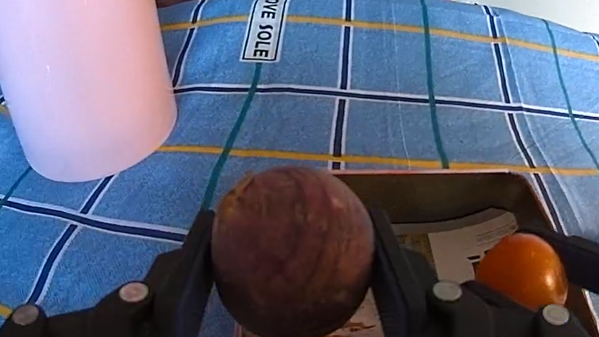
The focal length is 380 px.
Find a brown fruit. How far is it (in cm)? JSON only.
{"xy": [292, 235], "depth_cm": 8.3}
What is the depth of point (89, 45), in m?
0.20
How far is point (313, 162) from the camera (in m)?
0.26
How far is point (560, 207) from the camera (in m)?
0.21
